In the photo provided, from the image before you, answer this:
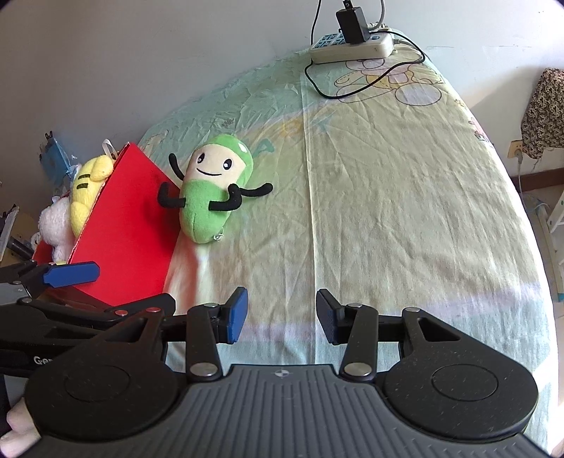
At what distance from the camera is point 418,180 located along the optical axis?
0.740 feet

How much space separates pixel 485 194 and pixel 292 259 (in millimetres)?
194

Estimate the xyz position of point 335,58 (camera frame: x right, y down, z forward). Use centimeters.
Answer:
(9.9, -32.4, 41.6)

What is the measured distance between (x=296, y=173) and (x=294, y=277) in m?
0.130

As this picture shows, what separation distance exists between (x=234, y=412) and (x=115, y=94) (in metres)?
0.901

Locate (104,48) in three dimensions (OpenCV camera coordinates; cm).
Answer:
(-50.9, -51.4, 47.9)

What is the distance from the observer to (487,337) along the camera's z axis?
0.132m

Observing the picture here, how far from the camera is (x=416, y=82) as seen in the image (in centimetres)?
30.1

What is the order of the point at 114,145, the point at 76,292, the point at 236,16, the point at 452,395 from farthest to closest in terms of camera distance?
the point at 114,145
the point at 236,16
the point at 76,292
the point at 452,395

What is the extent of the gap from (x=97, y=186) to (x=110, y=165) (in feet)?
0.093

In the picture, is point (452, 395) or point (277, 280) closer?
point (452, 395)

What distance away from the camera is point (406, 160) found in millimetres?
244

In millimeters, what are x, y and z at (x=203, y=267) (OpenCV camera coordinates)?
(-90, 44, 285)

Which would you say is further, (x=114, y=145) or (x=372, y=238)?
(x=114, y=145)

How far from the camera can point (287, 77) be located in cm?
46.8

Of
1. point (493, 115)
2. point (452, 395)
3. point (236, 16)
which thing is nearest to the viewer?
point (452, 395)

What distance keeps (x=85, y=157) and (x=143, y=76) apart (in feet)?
1.698

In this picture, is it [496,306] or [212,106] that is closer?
[496,306]

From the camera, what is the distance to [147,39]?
48.6cm

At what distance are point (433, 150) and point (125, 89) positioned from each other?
816 mm

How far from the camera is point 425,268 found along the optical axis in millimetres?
184

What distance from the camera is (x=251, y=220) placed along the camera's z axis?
0.295 m

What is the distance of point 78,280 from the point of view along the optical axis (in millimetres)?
175
